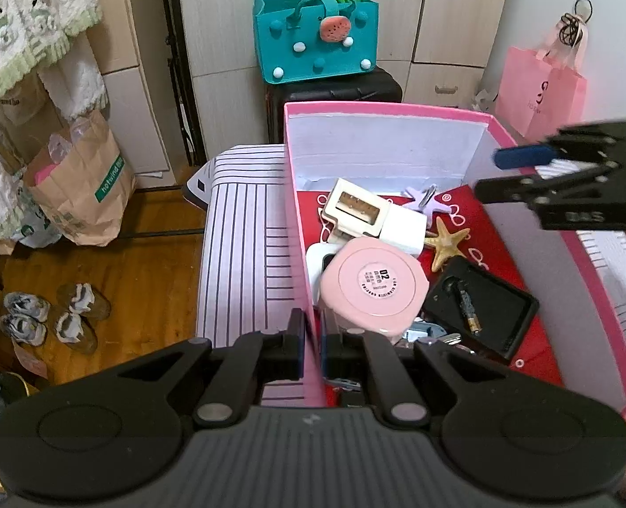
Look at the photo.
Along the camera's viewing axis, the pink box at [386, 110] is 26.1 cm out.
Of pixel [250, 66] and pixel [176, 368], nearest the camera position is pixel [176, 368].
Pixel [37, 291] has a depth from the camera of 92.3 cm.
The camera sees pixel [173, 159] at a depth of 116.3 cm.
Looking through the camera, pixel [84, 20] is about 51.0 cm away.
